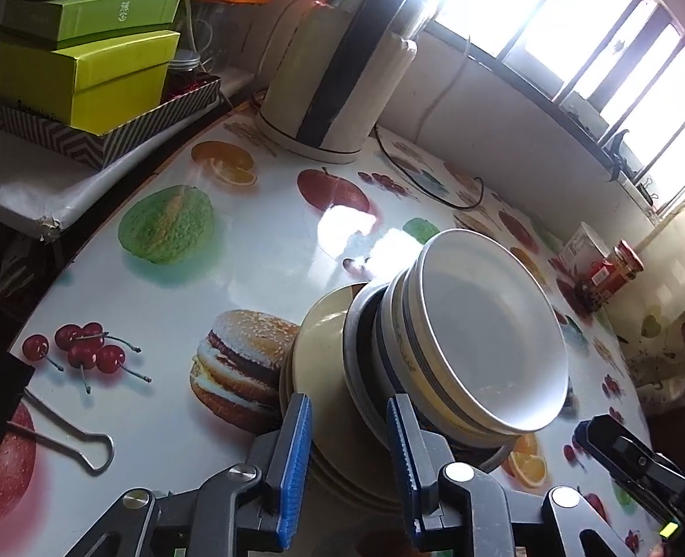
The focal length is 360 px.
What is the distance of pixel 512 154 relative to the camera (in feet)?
2.00

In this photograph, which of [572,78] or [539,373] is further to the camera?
[572,78]

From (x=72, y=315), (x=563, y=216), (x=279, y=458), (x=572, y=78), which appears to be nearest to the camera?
(x=279, y=458)

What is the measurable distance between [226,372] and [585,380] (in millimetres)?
434

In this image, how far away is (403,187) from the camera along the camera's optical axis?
46.4 centimetres

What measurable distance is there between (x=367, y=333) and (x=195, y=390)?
10.2 centimetres

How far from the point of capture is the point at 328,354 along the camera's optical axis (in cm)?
19.8

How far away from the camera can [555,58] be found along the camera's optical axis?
518mm

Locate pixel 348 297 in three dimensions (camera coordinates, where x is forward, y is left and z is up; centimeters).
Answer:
(23.0, -0.4, -1.2)

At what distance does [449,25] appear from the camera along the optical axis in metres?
0.49

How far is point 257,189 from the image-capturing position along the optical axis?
322mm

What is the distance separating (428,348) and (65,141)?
0.34m

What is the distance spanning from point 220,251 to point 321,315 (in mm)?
99

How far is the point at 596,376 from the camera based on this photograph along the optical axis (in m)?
0.40

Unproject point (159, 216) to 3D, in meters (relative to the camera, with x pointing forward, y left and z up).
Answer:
(0.249, 0.142, 0.051)

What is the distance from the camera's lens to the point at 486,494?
0.200 ft

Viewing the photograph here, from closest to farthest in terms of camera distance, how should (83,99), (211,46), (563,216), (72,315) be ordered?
1. (72,315)
2. (83,99)
3. (211,46)
4. (563,216)

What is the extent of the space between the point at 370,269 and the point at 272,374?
14.2 centimetres

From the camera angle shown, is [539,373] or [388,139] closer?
[539,373]

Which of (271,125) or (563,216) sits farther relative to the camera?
(563,216)

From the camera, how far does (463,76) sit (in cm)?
53.1

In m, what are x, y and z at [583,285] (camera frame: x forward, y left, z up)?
(0.521, -0.421, -0.002)

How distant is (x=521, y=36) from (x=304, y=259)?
0.57 meters
